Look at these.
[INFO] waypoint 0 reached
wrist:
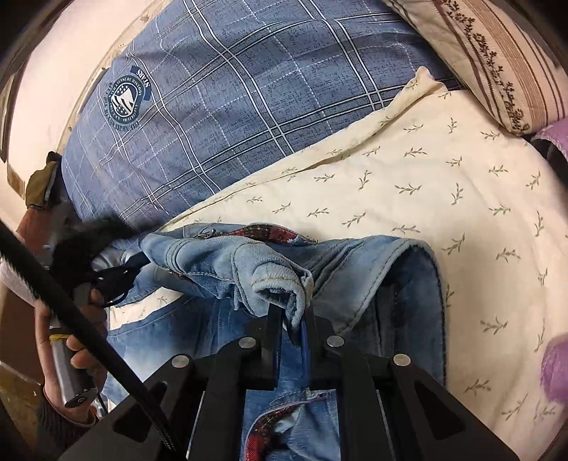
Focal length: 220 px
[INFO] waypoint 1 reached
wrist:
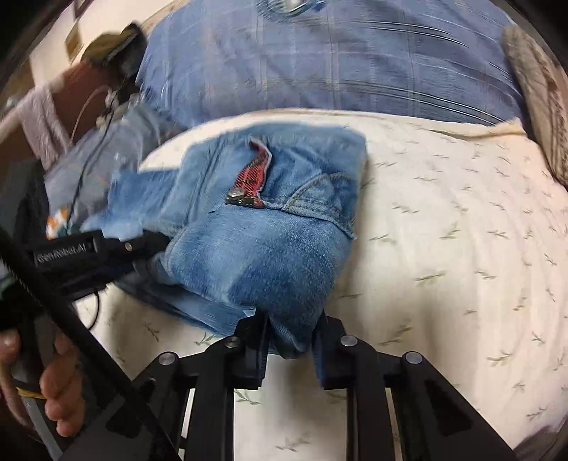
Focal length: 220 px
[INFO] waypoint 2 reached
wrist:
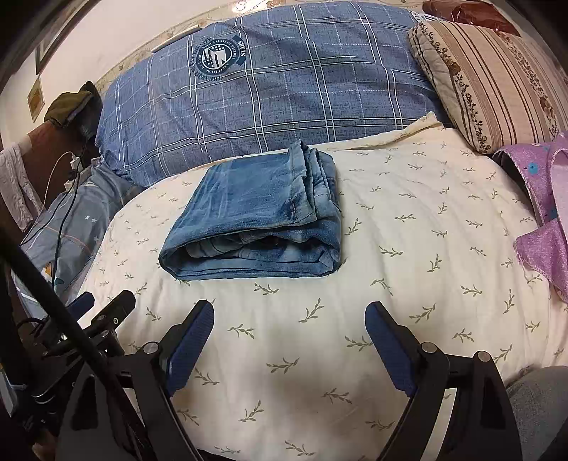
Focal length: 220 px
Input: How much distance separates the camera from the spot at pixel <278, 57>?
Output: 37.4 cm.
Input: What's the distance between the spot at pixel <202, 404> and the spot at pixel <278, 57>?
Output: 61.6 cm.
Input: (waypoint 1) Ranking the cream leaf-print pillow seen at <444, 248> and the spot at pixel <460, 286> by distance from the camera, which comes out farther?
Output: The cream leaf-print pillow seen at <444, 248>.
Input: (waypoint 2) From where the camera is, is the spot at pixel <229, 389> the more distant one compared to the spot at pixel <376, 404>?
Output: Yep.
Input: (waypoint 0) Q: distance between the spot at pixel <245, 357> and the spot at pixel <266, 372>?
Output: 0.9 cm.
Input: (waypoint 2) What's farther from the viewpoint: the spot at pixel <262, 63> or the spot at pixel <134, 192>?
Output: The spot at pixel <134, 192>.
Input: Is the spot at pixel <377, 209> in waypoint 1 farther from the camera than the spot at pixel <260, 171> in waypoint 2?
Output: Nope.
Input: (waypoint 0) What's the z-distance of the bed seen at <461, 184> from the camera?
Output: 15.1 cm.
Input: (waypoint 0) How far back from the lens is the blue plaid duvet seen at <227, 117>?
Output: 29.7 cm.
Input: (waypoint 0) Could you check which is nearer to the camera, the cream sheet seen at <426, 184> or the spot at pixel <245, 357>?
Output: The spot at pixel <245, 357>.
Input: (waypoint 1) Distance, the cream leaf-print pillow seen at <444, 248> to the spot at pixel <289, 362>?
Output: 13.3 cm.
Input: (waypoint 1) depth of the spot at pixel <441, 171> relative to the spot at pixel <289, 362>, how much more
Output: 8.3 cm.
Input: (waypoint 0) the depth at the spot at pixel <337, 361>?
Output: 6.9 cm.
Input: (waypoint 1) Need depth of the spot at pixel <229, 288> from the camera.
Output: 9.6 cm.
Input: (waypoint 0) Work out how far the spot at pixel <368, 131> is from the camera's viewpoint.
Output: 23.9 cm.
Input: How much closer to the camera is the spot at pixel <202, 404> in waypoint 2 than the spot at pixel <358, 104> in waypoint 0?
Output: 10.0 cm.
